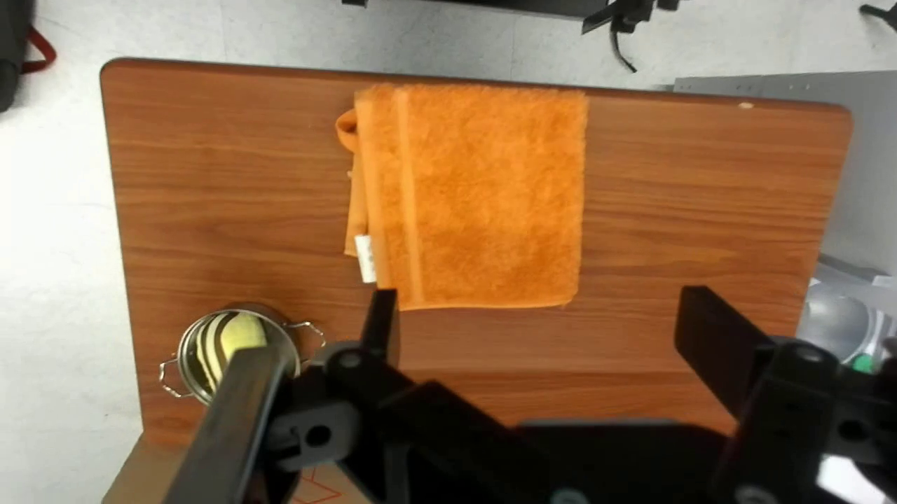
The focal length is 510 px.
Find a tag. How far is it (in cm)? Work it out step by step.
Position in the image: (362, 240)
Opposite edges: (361, 234), (369, 282)
Span in the image = √((369 − 361)² + (282 − 234)²) = 49 px
True span ≈ 4.0 cm
Depth = focal length × true span ÷ span in the image = 510 × 4.0 ÷ 49 = 41.6 cm
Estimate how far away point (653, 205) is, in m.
0.423
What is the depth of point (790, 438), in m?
0.083
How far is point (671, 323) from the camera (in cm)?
45.5
